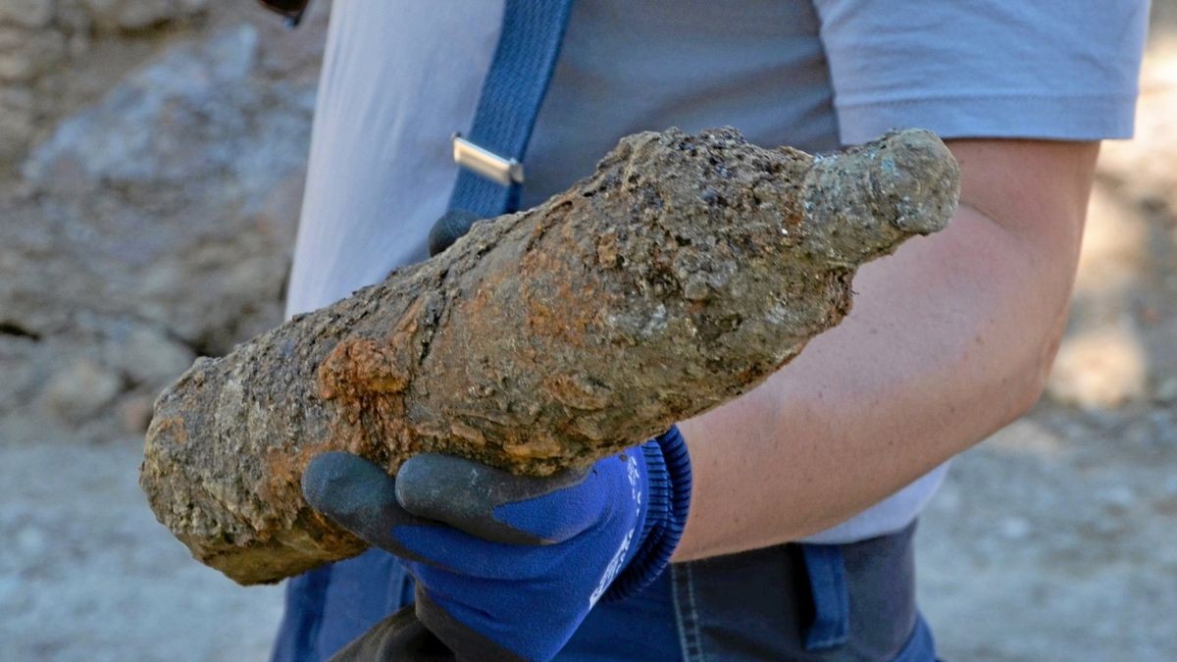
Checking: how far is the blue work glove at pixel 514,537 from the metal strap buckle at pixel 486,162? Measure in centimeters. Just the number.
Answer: 22.6
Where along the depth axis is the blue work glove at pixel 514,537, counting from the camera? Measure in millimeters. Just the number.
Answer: 808
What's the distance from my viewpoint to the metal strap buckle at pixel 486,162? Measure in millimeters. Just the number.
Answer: 945
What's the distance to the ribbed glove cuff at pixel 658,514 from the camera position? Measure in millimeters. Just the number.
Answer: 862
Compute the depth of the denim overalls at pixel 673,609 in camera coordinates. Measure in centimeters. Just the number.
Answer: 96.3
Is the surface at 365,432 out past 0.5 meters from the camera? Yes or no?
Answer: Yes
